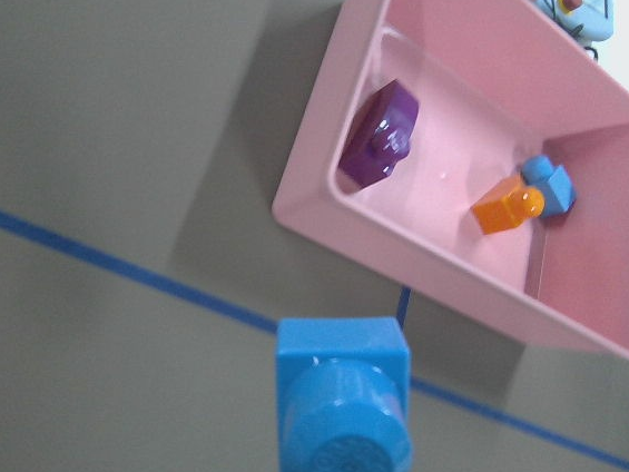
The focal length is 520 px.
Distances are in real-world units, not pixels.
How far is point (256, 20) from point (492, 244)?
0.995 ft

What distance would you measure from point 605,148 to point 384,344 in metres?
0.513

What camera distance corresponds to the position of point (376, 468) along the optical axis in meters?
0.117

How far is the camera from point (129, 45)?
0.370 meters

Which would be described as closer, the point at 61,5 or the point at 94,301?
the point at 94,301

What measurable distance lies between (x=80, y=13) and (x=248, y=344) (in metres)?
0.261

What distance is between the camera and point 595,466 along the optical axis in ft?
1.772

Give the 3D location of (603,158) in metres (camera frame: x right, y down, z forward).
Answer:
(0.298, -0.080, 0.542)

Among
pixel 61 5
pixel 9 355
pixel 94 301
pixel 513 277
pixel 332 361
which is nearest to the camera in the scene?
pixel 332 361

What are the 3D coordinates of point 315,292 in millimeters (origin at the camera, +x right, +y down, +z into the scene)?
(1, 45, 411)

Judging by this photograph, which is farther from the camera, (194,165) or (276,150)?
(276,150)

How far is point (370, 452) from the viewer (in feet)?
0.378

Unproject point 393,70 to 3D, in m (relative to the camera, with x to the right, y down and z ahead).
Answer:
(0.074, -0.155, 0.487)

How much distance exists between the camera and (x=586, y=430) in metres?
0.542

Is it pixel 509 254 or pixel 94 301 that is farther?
pixel 509 254

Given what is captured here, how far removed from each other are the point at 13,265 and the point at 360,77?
245 millimetres

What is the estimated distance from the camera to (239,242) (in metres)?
0.386

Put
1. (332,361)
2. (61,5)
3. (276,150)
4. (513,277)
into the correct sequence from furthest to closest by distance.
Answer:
(513,277), (276,150), (61,5), (332,361)

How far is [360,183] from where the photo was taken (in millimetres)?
440

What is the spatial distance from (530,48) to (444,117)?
94mm

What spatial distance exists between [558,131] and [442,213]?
0.183 m

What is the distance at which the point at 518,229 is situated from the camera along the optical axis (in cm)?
53.7

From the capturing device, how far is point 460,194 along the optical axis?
0.505 meters
